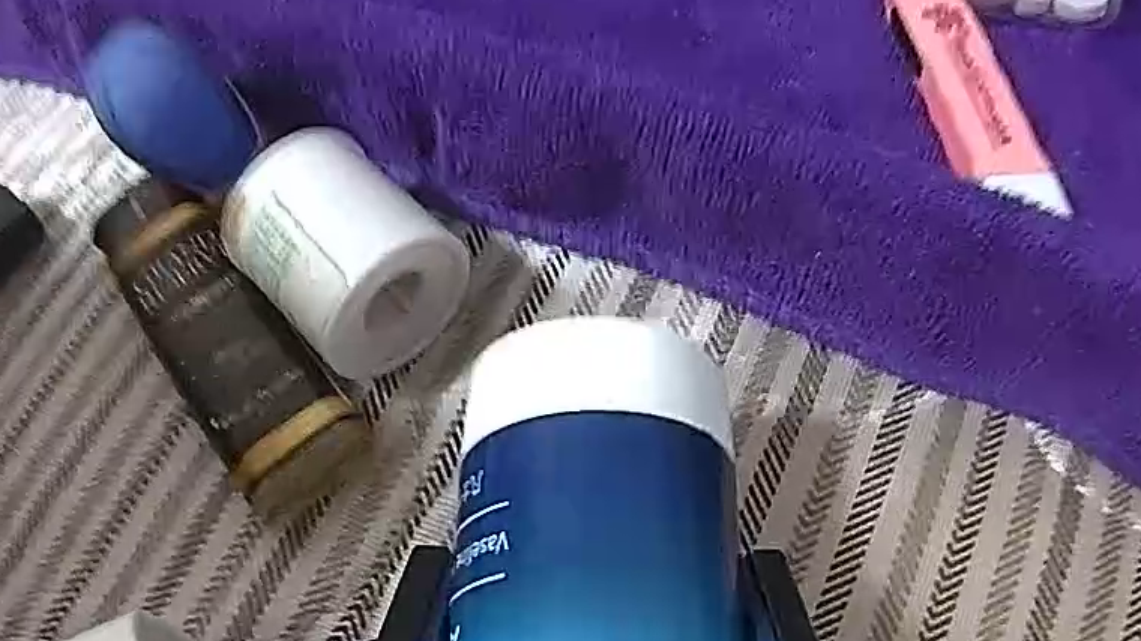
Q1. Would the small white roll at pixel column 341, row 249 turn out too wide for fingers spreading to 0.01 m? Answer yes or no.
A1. Yes

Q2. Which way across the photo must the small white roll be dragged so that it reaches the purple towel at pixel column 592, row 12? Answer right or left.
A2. Right

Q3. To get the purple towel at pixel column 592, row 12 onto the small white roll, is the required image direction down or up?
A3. Down

